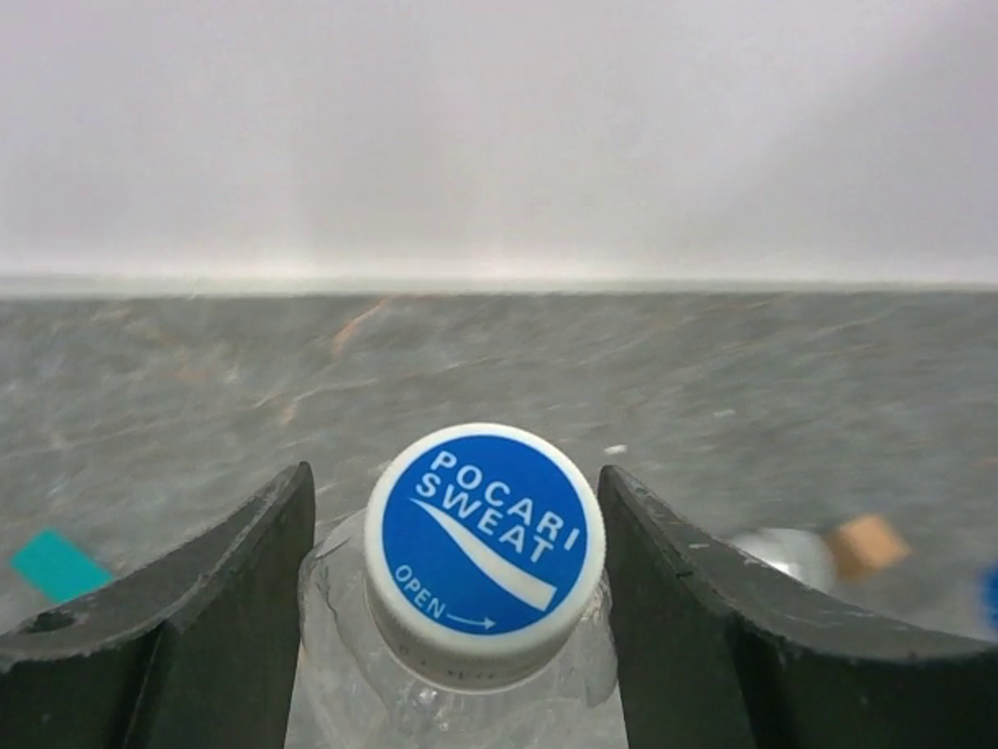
Tearing strips off a print of this image starting at its top, which of the cap at (481,521) or the bottle at (457,641) is torn away first?
A: the bottle B: the cap
Answer: B
Treated as a south-up map, would the bottle at (457,641) lie to the south of the cap at (481,521)?
A: no B: yes
Answer: A
